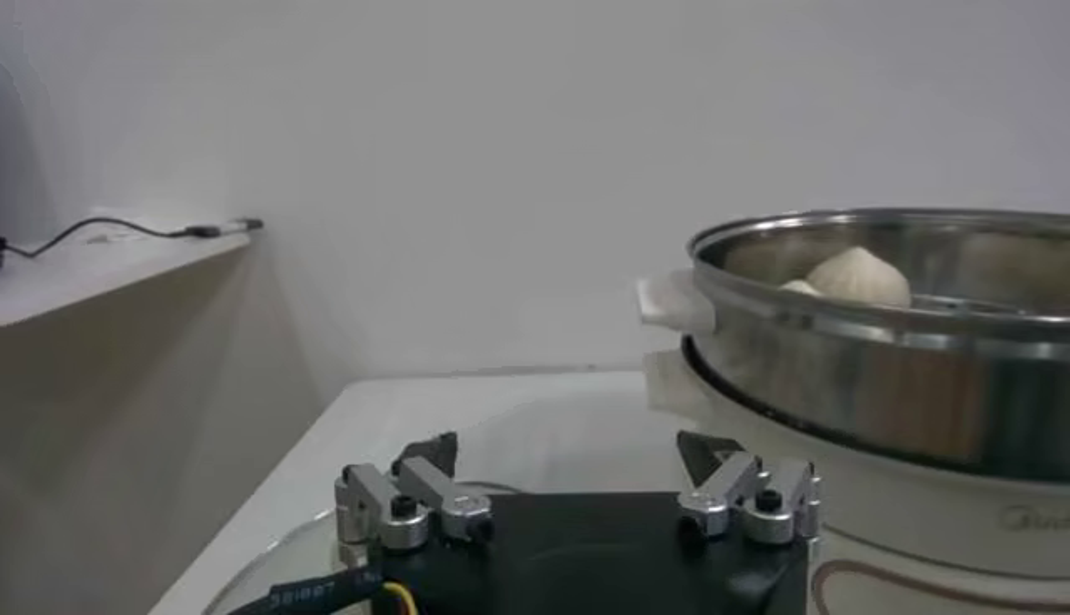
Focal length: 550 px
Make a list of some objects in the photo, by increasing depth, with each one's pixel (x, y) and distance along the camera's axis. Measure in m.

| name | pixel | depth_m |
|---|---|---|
| metal steamer pot | [973, 378] | 0.228 |
| white electric cooker | [900, 537] | 0.269 |
| white steamed bun | [853, 274] | 0.413 |

